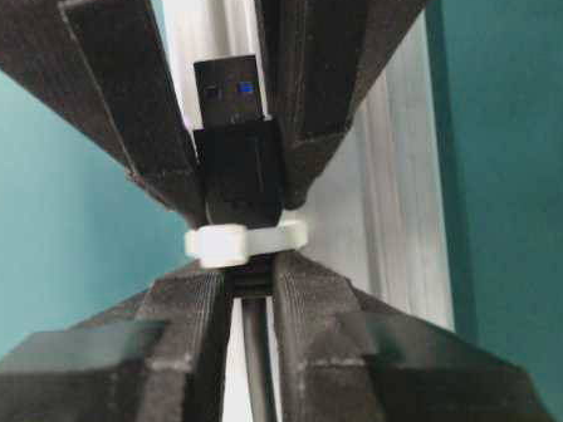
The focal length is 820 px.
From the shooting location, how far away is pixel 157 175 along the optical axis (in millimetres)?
140

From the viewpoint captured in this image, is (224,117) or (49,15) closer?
(49,15)

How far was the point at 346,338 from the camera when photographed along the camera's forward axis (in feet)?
0.31

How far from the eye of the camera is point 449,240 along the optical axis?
216 mm

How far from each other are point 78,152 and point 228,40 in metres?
0.05

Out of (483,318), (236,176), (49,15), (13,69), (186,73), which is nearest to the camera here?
(49,15)

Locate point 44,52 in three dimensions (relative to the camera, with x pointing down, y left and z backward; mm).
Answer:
(-20, 30, -105)

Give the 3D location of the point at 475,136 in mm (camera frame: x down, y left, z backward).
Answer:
(-19, -50, -214)

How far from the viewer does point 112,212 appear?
21.7 cm

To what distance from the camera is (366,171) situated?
200mm

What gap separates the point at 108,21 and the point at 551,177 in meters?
0.16

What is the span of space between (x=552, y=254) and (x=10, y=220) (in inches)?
5.68

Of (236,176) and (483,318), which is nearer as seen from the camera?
(236,176)

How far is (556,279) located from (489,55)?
61mm

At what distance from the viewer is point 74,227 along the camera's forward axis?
0.714ft

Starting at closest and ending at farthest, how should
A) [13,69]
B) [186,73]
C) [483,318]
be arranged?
[13,69] → [186,73] → [483,318]

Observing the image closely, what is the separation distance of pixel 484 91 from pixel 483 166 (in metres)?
0.02

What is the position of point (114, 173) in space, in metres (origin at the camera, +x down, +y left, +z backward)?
(-0.010, 0.044, -0.217)

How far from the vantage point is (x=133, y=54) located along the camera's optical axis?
9.7cm

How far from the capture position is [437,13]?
0.21 meters

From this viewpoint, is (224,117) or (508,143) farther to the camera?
(508,143)

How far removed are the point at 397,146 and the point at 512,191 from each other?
37 millimetres

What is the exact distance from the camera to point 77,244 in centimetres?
21.8
